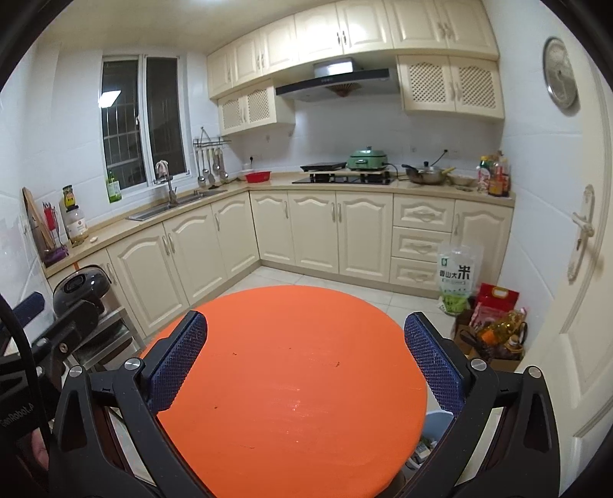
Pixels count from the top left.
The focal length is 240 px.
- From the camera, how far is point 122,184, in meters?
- About 1.62 meters.
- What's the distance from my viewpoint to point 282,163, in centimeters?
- About 243 centimeters.
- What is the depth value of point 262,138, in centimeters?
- About 243 centimeters.
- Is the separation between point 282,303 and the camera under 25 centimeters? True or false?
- False.
